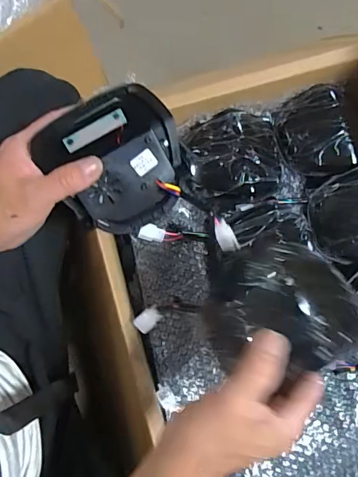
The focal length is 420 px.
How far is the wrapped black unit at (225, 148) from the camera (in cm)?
54.5
